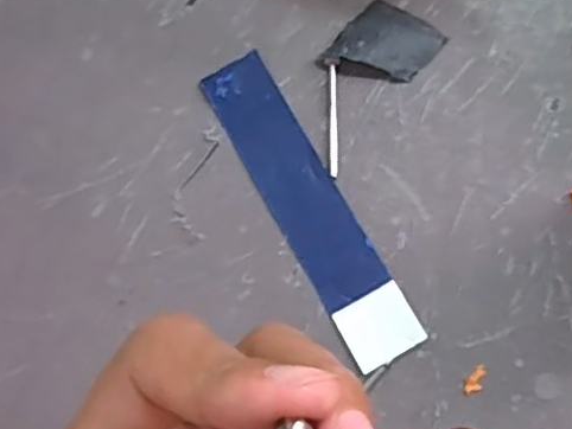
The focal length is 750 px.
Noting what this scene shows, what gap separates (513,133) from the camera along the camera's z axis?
0.736ft

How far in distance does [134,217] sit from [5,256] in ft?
0.130

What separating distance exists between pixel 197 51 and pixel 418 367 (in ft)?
0.394

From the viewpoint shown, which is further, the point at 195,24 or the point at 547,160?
the point at 195,24

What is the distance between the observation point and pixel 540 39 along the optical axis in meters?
0.231

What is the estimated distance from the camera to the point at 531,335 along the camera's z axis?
21.0cm

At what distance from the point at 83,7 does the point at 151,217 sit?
0.253 ft

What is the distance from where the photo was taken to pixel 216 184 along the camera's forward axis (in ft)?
0.759

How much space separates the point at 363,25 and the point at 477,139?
0.168ft

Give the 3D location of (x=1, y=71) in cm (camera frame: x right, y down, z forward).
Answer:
(-9.2, -4.7, 25.0)

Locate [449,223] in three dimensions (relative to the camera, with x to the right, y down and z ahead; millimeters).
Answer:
(48, 3, 220)

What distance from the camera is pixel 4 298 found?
23.0cm

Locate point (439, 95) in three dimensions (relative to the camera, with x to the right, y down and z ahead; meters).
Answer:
(0.048, -0.037, 0.230)

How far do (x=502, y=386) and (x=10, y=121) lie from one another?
0.171 metres

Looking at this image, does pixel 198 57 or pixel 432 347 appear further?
pixel 198 57

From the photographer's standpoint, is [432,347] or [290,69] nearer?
[432,347]

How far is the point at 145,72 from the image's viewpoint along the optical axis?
0.243 metres

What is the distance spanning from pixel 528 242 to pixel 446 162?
0.034m

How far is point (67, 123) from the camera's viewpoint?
9.49 inches

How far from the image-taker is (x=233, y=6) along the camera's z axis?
0.246m

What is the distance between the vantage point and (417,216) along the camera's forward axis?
8.74 inches
